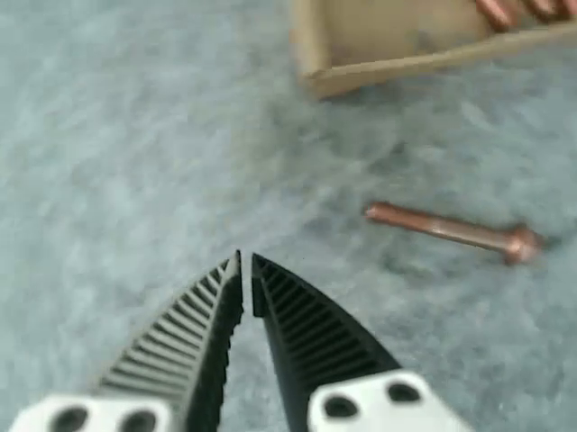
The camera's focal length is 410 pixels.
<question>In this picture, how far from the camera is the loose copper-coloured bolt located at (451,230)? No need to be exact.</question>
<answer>Looking through the camera, the loose copper-coloured bolt located at (451,230) is about 18 cm away.</answer>
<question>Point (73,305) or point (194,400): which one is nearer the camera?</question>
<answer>The nearer to the camera, of point (73,305) and point (194,400), is point (194,400).</answer>
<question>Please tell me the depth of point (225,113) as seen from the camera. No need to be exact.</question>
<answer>The photo places point (225,113) at a depth of 18 cm.</answer>
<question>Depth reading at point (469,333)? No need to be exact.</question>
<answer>Point (469,333) appears at a camera distance of 18 cm.</answer>
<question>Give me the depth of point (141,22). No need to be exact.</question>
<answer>The estimated depth of point (141,22) from the camera is 19 cm.</answer>
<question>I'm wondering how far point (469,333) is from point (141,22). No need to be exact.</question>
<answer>As the crow flies, point (141,22) to point (469,333) is 20 cm.</answer>
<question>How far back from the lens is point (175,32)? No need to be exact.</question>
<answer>The depth of point (175,32) is 18 cm.</answer>
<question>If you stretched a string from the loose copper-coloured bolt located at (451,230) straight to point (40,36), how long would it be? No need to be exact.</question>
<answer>Measured in 3D, the distance from the loose copper-coloured bolt located at (451,230) to point (40,36) is 21 cm.</answer>
